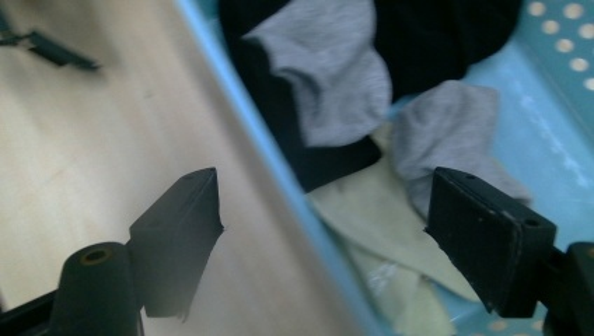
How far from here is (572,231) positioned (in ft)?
0.66

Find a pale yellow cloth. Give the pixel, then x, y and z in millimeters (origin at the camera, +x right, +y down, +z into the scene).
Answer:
[378,216], at (52, 30, 191)

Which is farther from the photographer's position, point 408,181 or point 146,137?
point 146,137

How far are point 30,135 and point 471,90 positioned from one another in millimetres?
302

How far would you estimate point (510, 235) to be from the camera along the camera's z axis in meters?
0.07

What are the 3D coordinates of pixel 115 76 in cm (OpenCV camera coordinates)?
(-13.3, -6.7, 22.3)

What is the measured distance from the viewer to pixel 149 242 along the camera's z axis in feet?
0.21

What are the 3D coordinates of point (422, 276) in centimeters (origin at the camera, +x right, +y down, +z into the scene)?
(7.7, 6.7, 18.5)

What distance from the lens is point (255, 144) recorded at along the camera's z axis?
21.3 centimetres

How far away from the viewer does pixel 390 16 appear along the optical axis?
0.20m

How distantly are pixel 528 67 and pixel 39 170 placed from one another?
0.35 metres

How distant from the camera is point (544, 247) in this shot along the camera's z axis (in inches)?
2.56

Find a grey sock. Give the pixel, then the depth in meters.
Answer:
(329, 77), 0.179 meters

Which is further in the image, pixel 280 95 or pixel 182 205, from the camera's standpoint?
pixel 280 95

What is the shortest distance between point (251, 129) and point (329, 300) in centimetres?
13.0

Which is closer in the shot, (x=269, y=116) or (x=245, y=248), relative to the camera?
(x=269, y=116)

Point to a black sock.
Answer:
(433, 35)

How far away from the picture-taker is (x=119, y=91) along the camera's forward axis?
22.1cm

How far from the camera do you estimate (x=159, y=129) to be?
21.7cm

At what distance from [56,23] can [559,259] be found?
31.8cm
